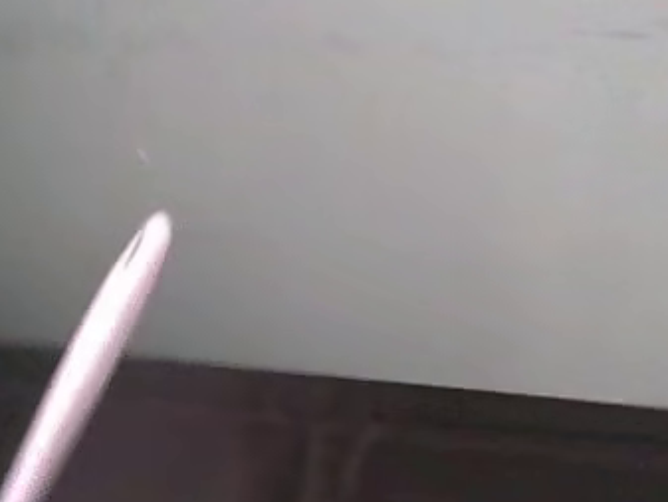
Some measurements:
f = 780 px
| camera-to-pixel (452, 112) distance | 67.8 centimetres |
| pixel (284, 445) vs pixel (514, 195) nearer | pixel (284, 445) |
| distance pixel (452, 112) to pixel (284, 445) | 38.4 centimetres |
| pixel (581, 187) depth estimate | 67.9 centimetres |
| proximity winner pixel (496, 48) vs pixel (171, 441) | pixel (171, 441) |
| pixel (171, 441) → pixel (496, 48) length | 42.5 centimetres |
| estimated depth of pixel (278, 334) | 80.9 centimetres |
